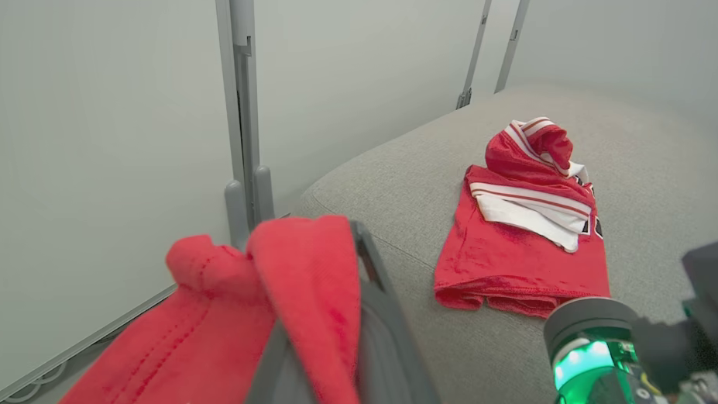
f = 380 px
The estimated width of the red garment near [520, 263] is 172 millimetres.
